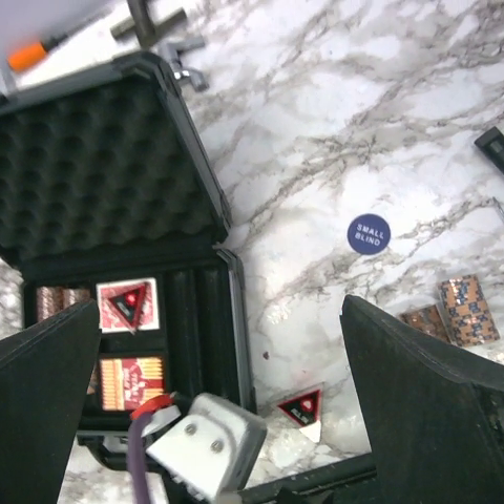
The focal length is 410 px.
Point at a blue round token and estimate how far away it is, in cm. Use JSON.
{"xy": [370, 230], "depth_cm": 47.5}
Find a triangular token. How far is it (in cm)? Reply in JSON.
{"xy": [129, 301], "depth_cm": 53.8}
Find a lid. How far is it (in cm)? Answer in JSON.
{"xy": [82, 163], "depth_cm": 43.9}
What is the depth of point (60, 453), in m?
0.11
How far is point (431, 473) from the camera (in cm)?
8.1
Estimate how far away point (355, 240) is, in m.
0.48
